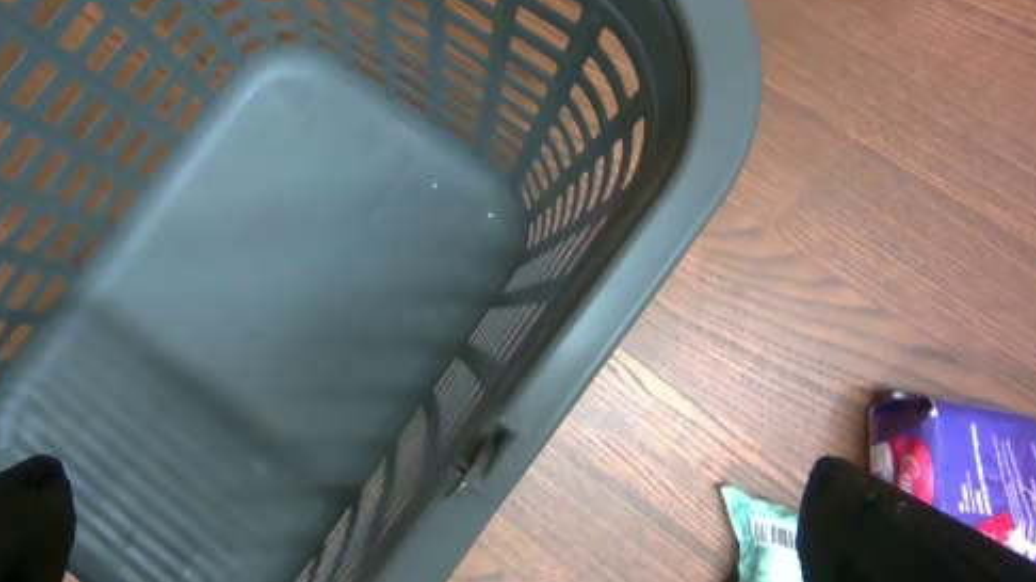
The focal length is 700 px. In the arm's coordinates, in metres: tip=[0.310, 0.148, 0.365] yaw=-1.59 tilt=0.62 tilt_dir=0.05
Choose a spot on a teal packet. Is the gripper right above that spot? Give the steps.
Teal packet: pixel (768, 529)
Where the gripper would land: (445, 393)
Error right in the image ≈ 0.046 m
Error up in the image ≈ -0.003 m
Image right, in the arm's axes = (cos(yaw), sin(yaw)) = (cos(-1.59), sin(-1.59)) = (-0.019, -1.000)
Image up, in the arm's axes = (-sin(yaw), cos(yaw)) = (1.000, -0.019)
Move = error right × image right + error up × image up = 0.046 × (-0.019, -1.000) + (-0.003) × (1.000, -0.019) = (-0.004, -0.046) m
Target = tip + move = (0.310, 0.148) + (-0.004, -0.046) = (0.306, 0.102) m
Distance to move = √((-0.004)² + (-0.046)²) = 0.046 m
Lined up (within 0.02 m)? 0.046 ≥ 0.02, so no
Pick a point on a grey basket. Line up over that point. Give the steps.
Grey basket: pixel (374, 77)
Where the gripper would land: (445, 393)
Error right in the image ≈ -0.048 m
Error up in the image ≈ 0.206 m
Image right, in the arm's axes = (cos(yaw), sin(yaw)) = (cos(-1.59), sin(-1.59)) = (-0.019, -1.000)
Image up, in the arm's axes = (-sin(yaw), cos(yaw)) = (1.000, -0.019)
Move = error right × image right + error up × image up = -0.048 × (-0.019, -1.000) + 0.206 × (1.000, -0.019) = (0.207, 0.044) m
Target = tip + move = (0.310, 0.148) + (0.207, 0.044) = (0.517, 0.192) m
Distance to move = √(0.207² + 0.044²) = 0.212 m
Already lined up (within 0.02 m)? 0.212 ≥ 0.02, so no
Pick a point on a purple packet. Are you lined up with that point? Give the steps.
Purple packet: pixel (1000, 465)
Where the gripper would land: (445, 393)
Error right in the image ≈ 0.310 m
Error up in the image ≈ -0.034 m
Image right, in the arm's axes = (cos(yaw), sin(yaw)) = (cos(-1.59), sin(-1.59)) = (-0.019, -1.000)
Image up, in the arm's axes = (-sin(yaw), cos(yaw)) = (1.000, -0.019)
Move = error right × image right + error up × image up = 0.310 × (-0.019, -1.000) + (-0.034) × (1.000, -0.019) = (-0.040, -0.309) m
Target = tip + move = (0.310, 0.148) + (-0.040, -0.309) = (0.270, -0.161) m
Distance to move = √((-0.040)² + (-0.309)²) = 0.312 m
Lined up (within 0.02 m)? 0.312 ≥ 0.02, so no
